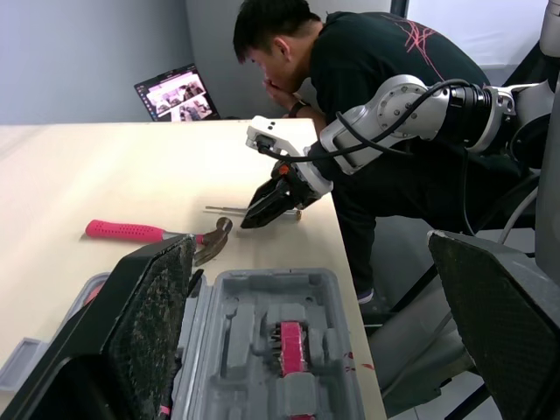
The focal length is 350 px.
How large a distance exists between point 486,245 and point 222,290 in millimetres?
272

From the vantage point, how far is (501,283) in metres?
0.071

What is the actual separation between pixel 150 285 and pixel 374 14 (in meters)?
0.950

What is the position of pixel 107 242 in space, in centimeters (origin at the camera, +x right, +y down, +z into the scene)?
(-21.6, 3.5, 40.7)

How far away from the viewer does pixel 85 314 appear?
6.0cm

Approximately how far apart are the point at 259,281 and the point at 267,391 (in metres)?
0.104

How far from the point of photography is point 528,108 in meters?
0.308

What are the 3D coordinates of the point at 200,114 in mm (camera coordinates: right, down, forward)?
(-275, -317, 1089)

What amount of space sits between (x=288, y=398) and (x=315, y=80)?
75.3 centimetres

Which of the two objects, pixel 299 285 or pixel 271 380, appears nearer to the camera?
pixel 271 380

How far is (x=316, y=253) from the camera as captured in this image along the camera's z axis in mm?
382

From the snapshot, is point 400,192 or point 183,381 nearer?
point 183,381

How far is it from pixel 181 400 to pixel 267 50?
0.811 meters

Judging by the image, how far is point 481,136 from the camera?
0.338 metres

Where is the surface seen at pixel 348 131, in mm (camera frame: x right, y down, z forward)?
(63, -83, 348)

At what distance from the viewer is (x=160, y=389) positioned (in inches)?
2.88

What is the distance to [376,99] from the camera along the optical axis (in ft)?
1.125

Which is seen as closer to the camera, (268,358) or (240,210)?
(268,358)

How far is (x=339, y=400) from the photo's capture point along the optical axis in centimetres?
24.2

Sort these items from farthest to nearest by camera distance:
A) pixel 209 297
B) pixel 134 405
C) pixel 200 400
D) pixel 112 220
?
pixel 112 220 > pixel 209 297 > pixel 200 400 > pixel 134 405

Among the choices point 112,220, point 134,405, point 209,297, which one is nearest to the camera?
point 134,405

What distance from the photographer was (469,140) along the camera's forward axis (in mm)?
345

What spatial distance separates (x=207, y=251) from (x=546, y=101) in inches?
13.78
